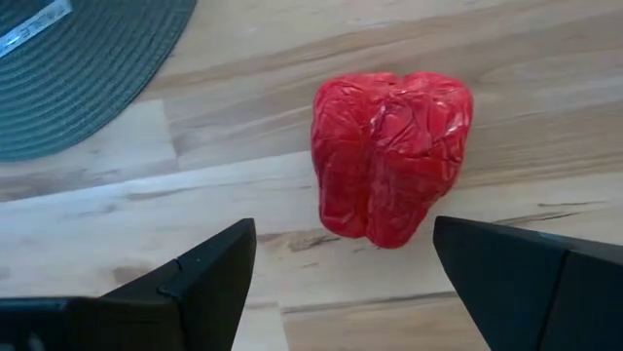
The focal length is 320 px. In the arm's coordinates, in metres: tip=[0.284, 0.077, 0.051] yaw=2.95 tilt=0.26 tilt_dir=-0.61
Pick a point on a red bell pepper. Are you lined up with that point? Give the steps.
Red bell pepper: at (391, 171)
Going straight down, the gripper lands at: (353, 210)
Error right in the image ≈ 0.013 m
Error up in the image ≈ 0.020 m
Image right, in the arm's axes = (cos(yaw), sin(yaw)) = (cos(2.95), sin(2.95)) = (-0.982, 0.190)
Image up, in the arm's axes = (-sin(yaw), cos(yaw)) = (-0.190, -0.982)
Move = error right × image right + error up × image up = 0.013 × (-0.982, 0.190) + 0.020 × (-0.190, -0.982) = (-0.017, -0.017) m
New position = tip + move = (0.284, 0.077) + (-0.017, -0.017) = (0.267, 0.060) m
Length of the move = √((-0.017)² + (-0.017)²) = 0.024 m
Lined up (within 0.02 m)? 0.024 ≥ 0.02, so no
